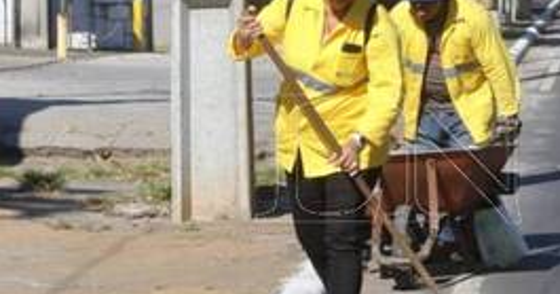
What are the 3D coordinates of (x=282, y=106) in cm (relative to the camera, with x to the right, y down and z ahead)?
(1, -17, 945)

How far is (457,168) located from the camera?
11803 mm

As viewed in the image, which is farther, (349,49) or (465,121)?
(465,121)

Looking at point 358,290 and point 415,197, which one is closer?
point 358,290

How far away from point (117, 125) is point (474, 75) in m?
7.04

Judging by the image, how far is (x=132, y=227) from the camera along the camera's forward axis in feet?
47.2

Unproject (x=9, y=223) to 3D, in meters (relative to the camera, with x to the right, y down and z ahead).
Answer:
(-1.74, 0.49, 14.48)

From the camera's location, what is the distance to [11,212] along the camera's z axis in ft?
49.4

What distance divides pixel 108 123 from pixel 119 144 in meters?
0.84

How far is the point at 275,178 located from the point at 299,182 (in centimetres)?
702

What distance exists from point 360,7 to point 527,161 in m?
9.20

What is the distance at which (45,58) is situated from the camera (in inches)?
1212

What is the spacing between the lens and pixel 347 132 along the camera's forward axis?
9.40 meters

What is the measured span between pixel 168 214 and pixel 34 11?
65.0ft

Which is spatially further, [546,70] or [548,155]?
[546,70]

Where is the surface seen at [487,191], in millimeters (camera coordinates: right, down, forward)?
(1114, 239, 11981)

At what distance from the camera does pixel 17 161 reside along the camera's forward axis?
1772 centimetres

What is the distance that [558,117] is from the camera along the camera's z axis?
2271 centimetres

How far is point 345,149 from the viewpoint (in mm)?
9147

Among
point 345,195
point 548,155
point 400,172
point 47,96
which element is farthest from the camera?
point 47,96

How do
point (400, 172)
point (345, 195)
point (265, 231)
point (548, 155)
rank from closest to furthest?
1. point (345, 195)
2. point (400, 172)
3. point (265, 231)
4. point (548, 155)

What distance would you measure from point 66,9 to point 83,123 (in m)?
14.5

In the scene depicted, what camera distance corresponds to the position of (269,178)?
54.6 ft
